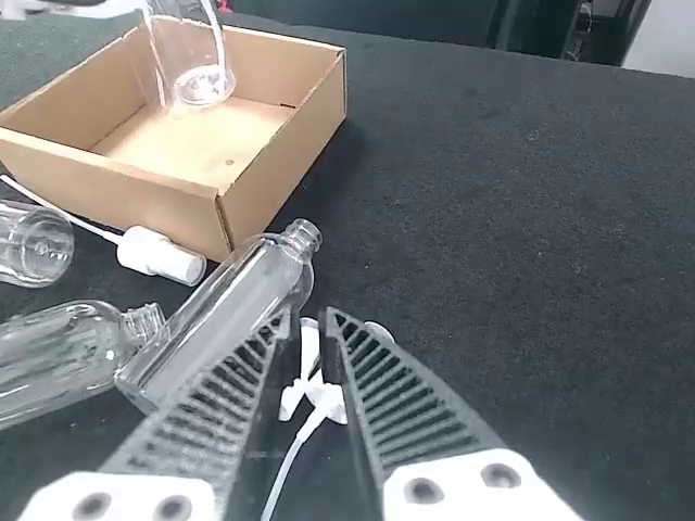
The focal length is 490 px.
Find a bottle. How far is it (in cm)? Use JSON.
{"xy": [63, 352], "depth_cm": 18.7}
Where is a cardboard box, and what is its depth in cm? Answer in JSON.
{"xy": [264, 127], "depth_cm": 30.9}
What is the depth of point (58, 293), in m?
0.238
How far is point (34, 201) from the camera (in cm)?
28.0
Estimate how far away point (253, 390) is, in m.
0.102
